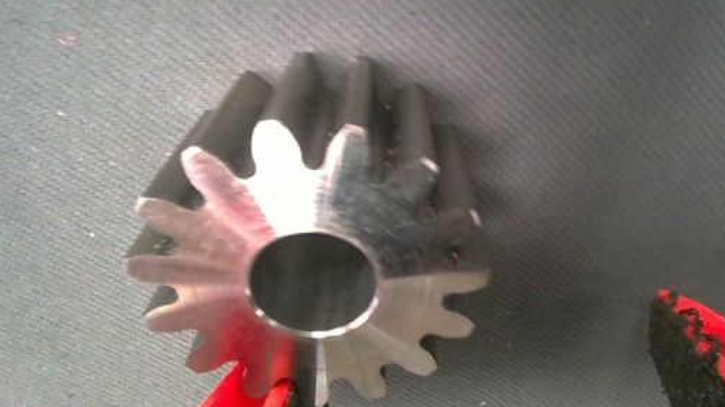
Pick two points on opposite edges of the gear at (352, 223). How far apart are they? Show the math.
Actual size ≈ 4.6 cm
Opposite edges: (188, 355), (456, 141)
Size in pixels = √((456 − 188)² + (355 − 141)²) = 343 px
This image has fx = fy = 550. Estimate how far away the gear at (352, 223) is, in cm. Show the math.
Depth = focal length × actual size / size in pixels = 550 × 4.6 / 343 = 7.4 cm
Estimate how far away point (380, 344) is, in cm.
7.3
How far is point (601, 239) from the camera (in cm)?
9.8
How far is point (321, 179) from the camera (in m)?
0.061
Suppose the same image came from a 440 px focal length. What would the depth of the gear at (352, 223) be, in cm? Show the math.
Depth = focal length × actual size / size in pixels = 440 × 4.6 / 343 = 5.9 cm
